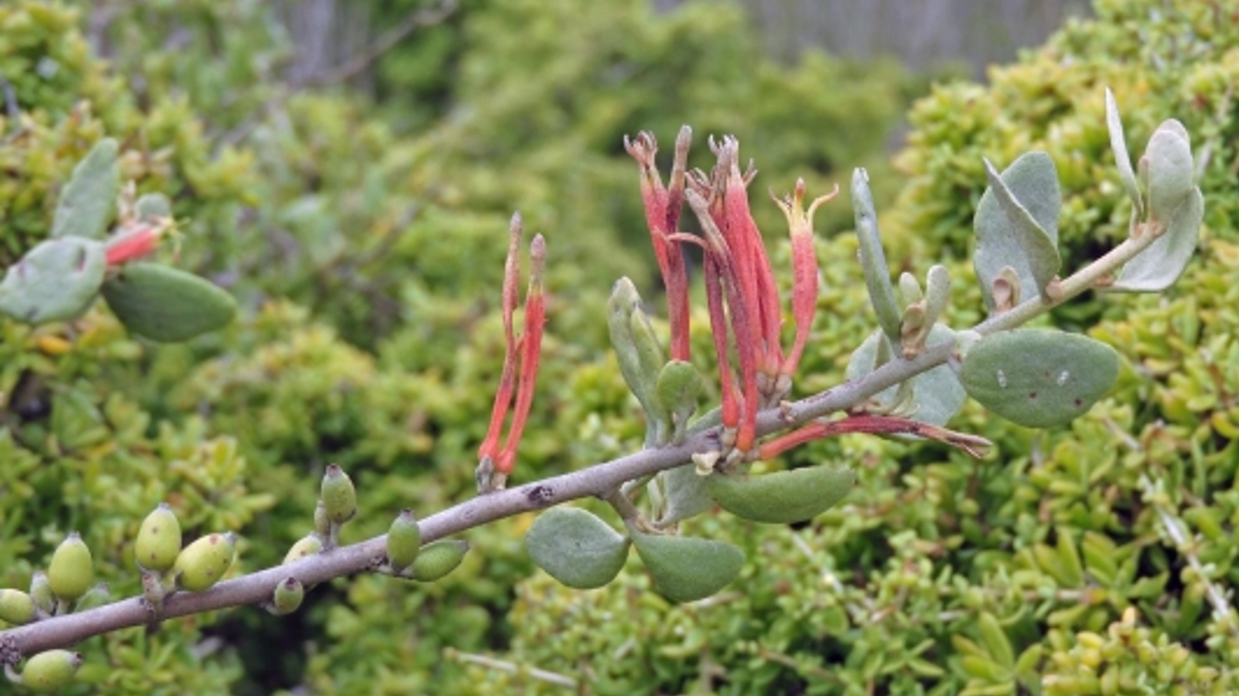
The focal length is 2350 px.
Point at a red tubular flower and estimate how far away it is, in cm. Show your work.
Pixel: (734, 315)
Edges: (697, 192), (751, 448)
Size in pixels = √((751 − 697)² + (448 − 192)²) = 262 px
Actual size ≈ 4.0 cm
Depth = focal length × actual size ÷ size in pixels = 2350 × 4.0 ÷ 262 = 35.9 cm
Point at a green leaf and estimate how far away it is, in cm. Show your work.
Pixel: (874, 259)
Edges: (855, 171), (895, 343)
Size in pixels = √((895 − 855)² + (343 − 171)²) = 177 px
Actual size ≈ 2.7 cm
Depth = focal length × actual size ÷ size in pixels = 2350 × 2.7 ÷ 177 = 35.8 cm
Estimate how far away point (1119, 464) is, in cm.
49.0
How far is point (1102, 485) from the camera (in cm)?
49.4
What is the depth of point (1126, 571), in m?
0.467
